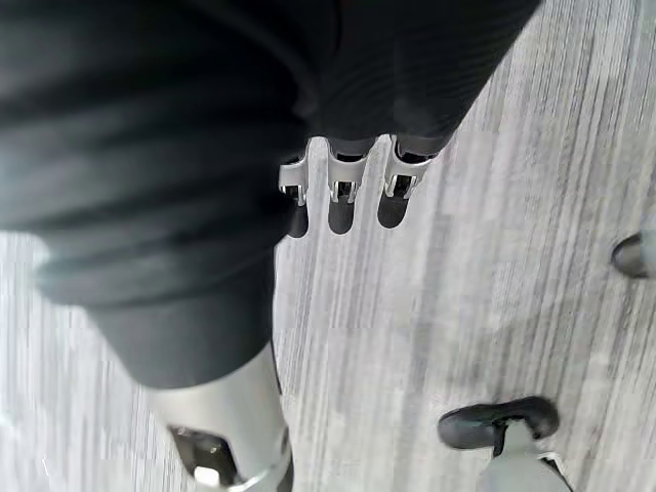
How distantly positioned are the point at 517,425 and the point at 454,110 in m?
0.592

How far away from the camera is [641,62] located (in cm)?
44.5

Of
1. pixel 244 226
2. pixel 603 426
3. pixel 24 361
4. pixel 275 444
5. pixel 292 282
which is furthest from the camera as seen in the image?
pixel 24 361

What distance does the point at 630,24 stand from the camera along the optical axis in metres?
0.447

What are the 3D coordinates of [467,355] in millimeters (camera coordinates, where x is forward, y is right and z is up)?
(554, 261, -171)

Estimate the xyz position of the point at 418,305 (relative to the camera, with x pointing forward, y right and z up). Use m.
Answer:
(0.586, 0.184, -0.089)

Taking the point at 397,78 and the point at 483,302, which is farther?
the point at 483,302

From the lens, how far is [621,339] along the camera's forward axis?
18.35 inches

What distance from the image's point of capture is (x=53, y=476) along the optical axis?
4.212ft

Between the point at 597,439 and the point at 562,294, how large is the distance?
0.759ft

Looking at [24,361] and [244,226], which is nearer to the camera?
[244,226]

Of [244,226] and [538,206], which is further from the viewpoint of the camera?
[538,206]

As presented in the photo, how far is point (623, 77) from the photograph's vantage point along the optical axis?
456 mm

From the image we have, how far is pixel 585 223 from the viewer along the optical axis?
482 mm

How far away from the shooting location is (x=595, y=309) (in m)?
0.480

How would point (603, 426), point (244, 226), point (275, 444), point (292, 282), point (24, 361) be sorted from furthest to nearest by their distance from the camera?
point (24, 361) → point (292, 282) → point (603, 426) → point (275, 444) → point (244, 226)

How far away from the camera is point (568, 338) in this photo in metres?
0.495

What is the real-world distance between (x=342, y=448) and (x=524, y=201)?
1.961 ft

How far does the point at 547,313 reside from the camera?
1.657ft

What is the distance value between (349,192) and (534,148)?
1.628 ft

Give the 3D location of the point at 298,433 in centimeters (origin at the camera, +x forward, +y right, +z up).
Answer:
(71.7, -5.1, -40.2)

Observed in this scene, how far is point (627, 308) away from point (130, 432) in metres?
1.313

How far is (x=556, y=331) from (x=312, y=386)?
1.556 ft
